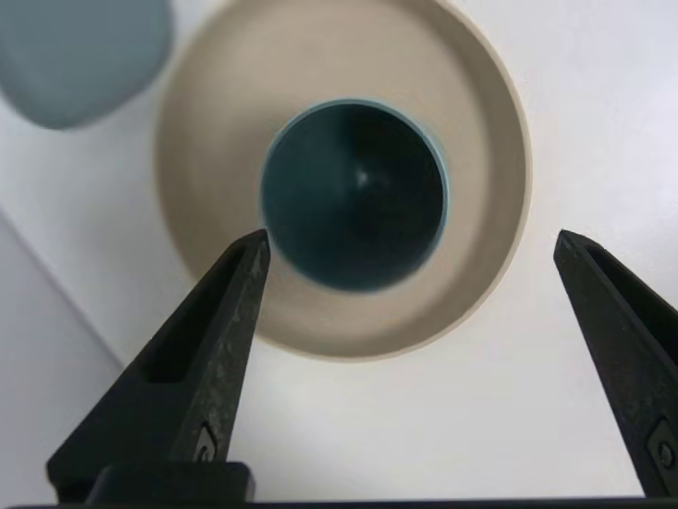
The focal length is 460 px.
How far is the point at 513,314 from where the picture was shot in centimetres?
27.0

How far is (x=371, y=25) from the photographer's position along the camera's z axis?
0.24 m

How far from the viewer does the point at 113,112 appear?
30.6cm

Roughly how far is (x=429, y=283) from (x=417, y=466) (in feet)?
0.47

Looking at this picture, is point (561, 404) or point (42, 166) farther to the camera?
point (42, 166)

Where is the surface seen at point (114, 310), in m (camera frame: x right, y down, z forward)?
(-0.167, 0.042, 0.353)

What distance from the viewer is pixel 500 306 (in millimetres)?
270

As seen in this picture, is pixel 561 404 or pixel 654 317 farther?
pixel 561 404

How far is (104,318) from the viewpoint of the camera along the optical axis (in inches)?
14.10

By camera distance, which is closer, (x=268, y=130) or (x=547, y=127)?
(x=547, y=127)

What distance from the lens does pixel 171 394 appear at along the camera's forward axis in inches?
2.93

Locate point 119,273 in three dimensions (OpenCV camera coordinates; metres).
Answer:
(-0.158, 0.014, 0.342)

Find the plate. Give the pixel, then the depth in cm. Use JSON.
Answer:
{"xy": [476, 164], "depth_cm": 24.6}

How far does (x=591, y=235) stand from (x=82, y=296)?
356 mm

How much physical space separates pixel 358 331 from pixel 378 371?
0.128ft

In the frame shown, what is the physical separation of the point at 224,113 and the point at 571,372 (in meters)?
0.26

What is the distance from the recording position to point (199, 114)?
0.28 metres

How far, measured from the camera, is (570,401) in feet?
0.91
